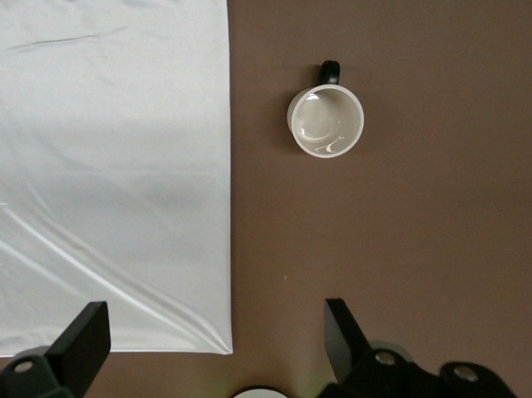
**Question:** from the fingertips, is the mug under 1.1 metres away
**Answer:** yes

